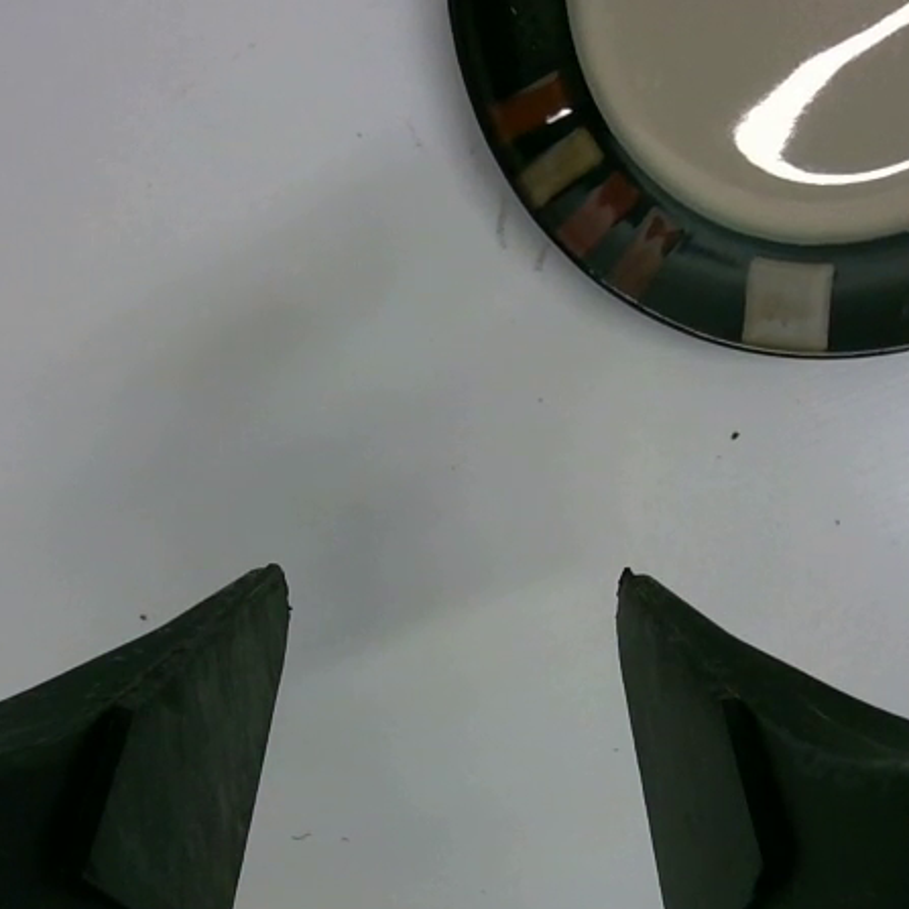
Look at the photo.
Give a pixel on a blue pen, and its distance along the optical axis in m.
not visible
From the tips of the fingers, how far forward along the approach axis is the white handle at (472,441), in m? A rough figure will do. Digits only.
not in frame
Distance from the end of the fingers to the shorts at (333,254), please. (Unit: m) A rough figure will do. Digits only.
shorts not found
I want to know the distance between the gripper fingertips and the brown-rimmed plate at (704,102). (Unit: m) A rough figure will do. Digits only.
0.17
